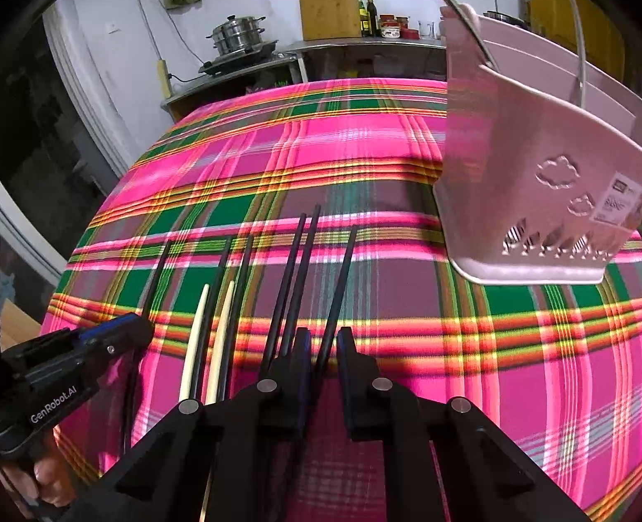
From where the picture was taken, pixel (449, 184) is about 15 cm away.
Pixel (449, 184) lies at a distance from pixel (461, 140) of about 4 cm.
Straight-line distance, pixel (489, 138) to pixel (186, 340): 19 cm.
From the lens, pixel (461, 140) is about 11 cm away.
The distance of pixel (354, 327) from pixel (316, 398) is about 4 cm.
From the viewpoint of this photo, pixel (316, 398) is 11 cm away.
